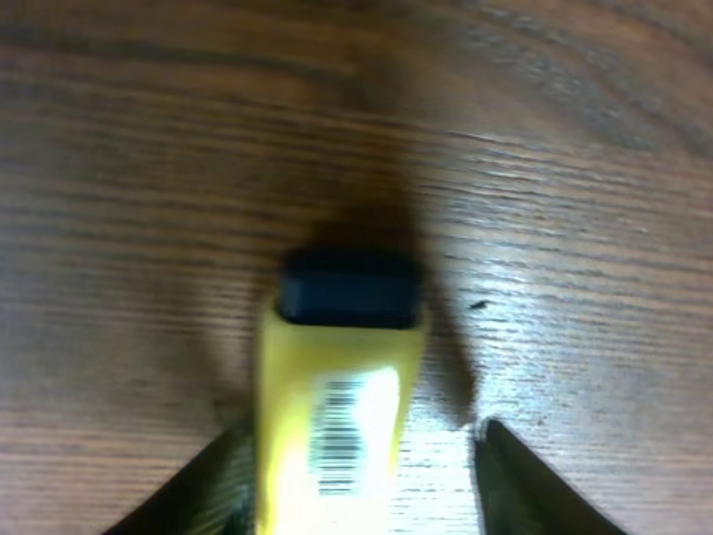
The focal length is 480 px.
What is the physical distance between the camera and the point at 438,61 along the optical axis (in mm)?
70

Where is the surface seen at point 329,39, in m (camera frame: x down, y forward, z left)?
(-0.032, 0.068, 0.004)

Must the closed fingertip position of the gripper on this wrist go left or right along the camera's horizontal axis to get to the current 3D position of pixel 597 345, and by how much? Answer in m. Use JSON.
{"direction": "right", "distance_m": 0.047}

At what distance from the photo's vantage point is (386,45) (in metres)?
0.068

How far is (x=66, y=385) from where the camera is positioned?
0.090 metres

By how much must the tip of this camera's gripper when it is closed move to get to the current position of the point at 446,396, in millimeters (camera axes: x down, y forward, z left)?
(-8, 4, -16)

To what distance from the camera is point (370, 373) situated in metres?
0.074

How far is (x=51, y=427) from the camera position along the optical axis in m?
0.093

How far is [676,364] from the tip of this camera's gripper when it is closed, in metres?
0.069

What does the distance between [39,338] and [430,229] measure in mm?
70

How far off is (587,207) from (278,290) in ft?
0.182

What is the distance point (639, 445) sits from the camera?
0.112 m

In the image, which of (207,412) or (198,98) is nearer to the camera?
(198,98)

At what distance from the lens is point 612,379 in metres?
0.102

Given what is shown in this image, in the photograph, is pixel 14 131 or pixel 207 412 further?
pixel 207 412

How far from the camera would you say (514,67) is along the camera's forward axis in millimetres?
71

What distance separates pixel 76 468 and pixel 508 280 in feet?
0.308

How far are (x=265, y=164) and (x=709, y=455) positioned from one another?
126 mm

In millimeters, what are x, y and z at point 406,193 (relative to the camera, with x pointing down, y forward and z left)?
(-12, 79, -8)

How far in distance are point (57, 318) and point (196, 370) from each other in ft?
0.082

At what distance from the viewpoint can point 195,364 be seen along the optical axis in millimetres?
90

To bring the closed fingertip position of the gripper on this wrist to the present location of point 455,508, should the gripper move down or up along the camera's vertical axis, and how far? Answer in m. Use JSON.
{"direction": "down", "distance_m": 0.024}

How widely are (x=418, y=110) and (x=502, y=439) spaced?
0.056m

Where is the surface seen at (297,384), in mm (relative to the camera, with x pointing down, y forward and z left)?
(18, 74, 9)
